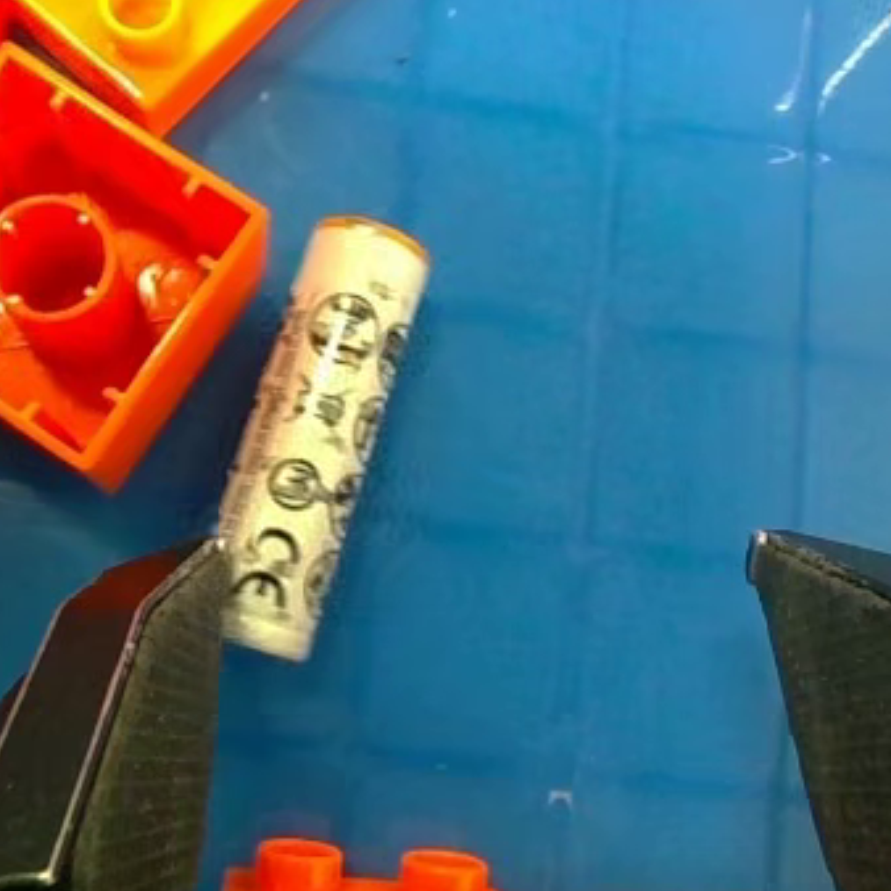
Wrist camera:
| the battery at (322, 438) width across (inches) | 0.6 |
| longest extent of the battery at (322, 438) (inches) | 1.9 |
